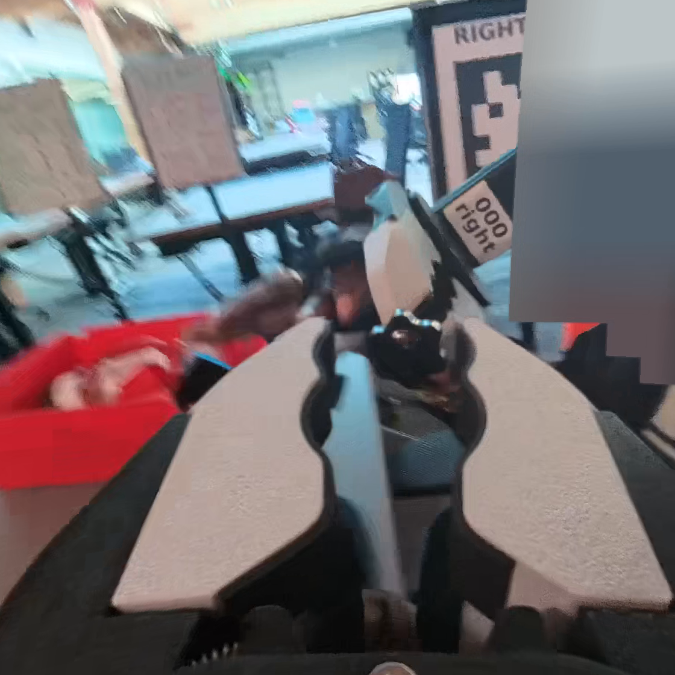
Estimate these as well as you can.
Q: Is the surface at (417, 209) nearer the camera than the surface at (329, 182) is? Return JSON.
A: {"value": true}
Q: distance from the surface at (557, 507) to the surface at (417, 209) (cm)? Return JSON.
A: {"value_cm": 19.3}
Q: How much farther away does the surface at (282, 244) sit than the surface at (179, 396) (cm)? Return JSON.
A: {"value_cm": 232.4}
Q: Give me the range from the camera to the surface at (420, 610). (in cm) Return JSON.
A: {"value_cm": 31.2}
